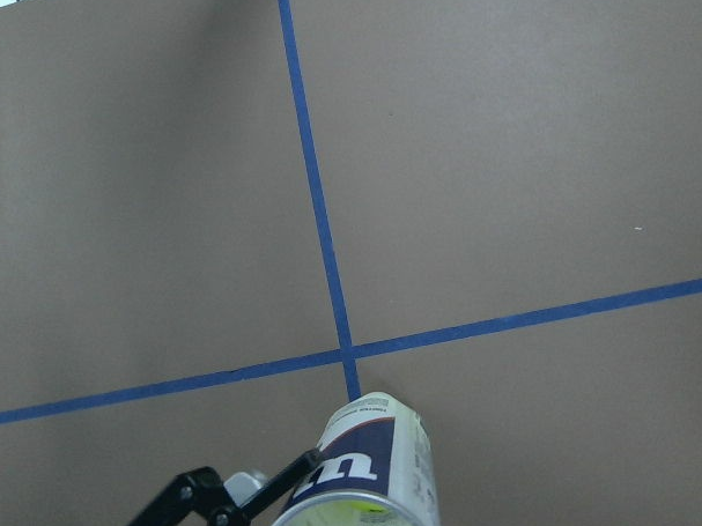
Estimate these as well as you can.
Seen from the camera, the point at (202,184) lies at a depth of 462 mm.
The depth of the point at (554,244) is 406 mm.
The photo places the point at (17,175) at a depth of 495 mm.
